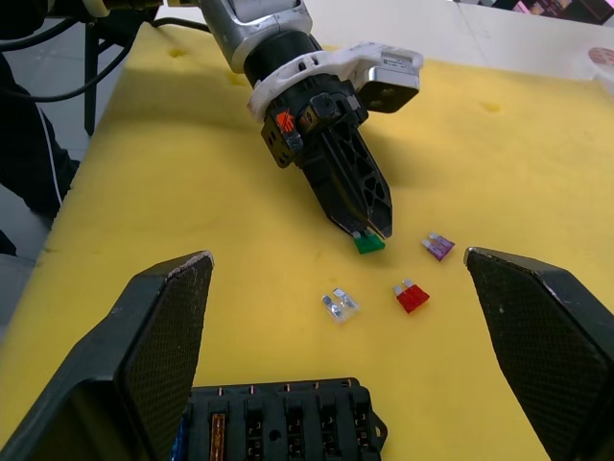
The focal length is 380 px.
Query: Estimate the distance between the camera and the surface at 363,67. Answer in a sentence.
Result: The distance between the lens and the surface at 363,67 is 253 mm.
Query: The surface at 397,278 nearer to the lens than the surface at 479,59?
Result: Yes.
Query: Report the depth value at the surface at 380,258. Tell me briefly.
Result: The depth of the surface at 380,258 is 256 mm.
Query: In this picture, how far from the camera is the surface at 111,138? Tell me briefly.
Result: The surface at 111,138 is at a depth of 276 mm.
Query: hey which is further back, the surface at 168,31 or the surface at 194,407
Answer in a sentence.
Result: Of the two, the surface at 168,31 and the surface at 194,407, the farther is the surface at 168,31.
